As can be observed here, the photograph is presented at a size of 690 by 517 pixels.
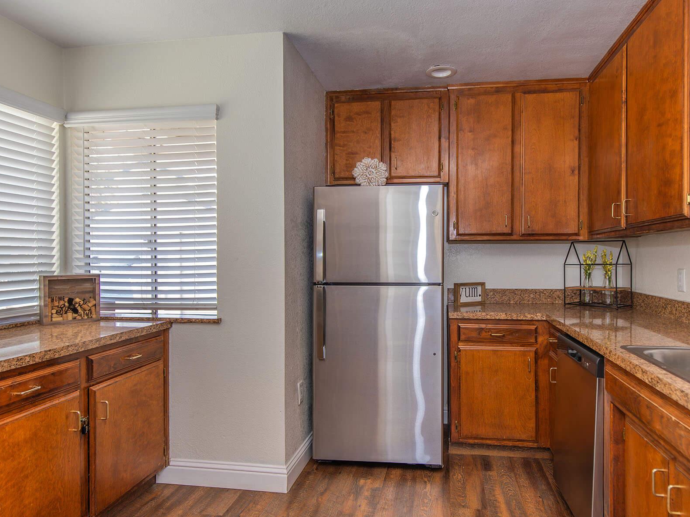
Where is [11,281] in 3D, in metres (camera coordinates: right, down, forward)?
(-1.68, 0.12, 2.52)

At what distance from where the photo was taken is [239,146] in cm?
269

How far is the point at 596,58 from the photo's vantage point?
9.52 ft

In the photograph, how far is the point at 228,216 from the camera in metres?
2.68

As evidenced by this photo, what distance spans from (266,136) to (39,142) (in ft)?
4.08

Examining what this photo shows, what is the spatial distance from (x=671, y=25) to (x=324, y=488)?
8.87 feet

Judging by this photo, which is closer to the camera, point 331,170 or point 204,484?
point 204,484

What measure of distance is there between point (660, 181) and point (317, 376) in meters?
2.01

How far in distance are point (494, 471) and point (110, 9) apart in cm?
319

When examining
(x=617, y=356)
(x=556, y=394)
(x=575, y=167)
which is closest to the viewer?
(x=617, y=356)

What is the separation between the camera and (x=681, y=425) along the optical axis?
1276mm

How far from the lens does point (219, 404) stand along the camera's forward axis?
2666 mm

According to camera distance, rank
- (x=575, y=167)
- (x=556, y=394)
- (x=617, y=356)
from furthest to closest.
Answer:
(x=575, y=167) > (x=556, y=394) > (x=617, y=356)

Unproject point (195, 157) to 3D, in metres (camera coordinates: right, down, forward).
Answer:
(-0.82, -0.55, 2.75)

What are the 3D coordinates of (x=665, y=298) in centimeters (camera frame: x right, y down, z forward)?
(186, 24, 273)

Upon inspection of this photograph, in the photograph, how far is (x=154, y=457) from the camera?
8.44ft

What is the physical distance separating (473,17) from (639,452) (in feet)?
6.77

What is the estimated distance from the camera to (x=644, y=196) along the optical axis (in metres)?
2.20

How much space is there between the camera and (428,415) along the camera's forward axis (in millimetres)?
2792

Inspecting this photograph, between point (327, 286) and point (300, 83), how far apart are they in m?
1.21

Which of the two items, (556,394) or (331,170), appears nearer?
(556,394)

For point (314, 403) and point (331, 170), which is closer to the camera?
point (314, 403)

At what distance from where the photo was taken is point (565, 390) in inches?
90.8
